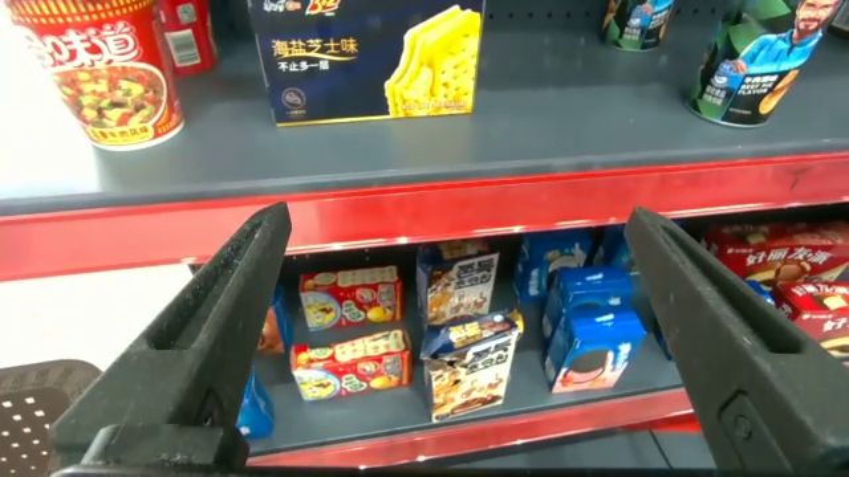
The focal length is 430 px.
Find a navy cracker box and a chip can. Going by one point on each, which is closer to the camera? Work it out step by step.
Navy cracker box: pixel (366, 60), depth ≈ 30.8 cm
Chip can: pixel (634, 25), depth ≈ 45.4 cm
Depths: 30.8 < 45.4
Answer: navy cracker box
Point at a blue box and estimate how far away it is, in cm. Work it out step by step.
Location: (597, 338)
Edges: (547, 352), (638, 345)
Apparent span = √((638 − 547)² + (352 − 345)²) = 91 px
Real span ≈ 11.7 cm
Distance = focal length × real span ÷ apparent span = 430 × 11.7 ÷ 91 = 55.3 cm
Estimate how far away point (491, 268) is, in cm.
61.4
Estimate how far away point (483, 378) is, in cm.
53.7
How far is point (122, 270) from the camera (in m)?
0.263
